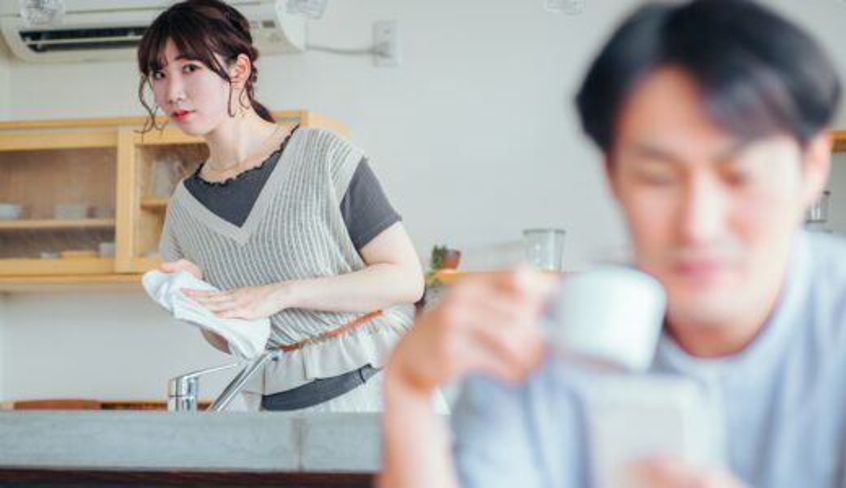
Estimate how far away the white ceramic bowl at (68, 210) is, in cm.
455.5
